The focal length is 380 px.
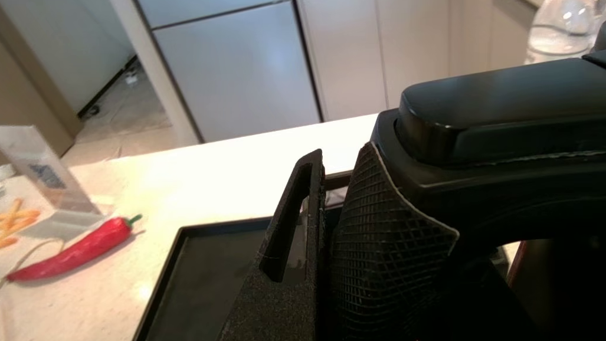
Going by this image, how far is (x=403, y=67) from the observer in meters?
1.838

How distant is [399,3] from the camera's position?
1650mm

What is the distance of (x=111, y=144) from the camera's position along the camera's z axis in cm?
276.7

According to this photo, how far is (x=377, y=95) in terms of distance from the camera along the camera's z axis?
77.00 inches

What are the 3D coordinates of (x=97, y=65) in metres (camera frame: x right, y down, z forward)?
(-1.832, -0.934, 3.562)

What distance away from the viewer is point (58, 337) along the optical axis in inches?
16.65

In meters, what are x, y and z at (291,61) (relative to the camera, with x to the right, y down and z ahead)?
(-0.048, -0.513, 1.822)

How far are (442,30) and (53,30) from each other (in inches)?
116.83

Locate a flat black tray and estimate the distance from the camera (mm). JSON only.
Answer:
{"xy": [186, 298], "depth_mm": 419}

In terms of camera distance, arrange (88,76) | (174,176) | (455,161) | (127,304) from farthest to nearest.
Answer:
1. (88,76)
2. (174,176)
3. (127,304)
4. (455,161)

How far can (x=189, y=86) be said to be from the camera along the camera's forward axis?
1924 mm

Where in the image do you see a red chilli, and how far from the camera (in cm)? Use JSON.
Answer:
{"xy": [71, 251], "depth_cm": 49.6}

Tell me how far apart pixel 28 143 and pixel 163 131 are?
7.661 feet

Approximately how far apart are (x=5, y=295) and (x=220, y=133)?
1616 mm

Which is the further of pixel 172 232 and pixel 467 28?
pixel 467 28

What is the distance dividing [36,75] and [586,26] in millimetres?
3197

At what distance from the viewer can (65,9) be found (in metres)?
3.308

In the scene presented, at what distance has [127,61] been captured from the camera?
4041 mm

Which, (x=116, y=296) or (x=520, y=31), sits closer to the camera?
(x=116, y=296)
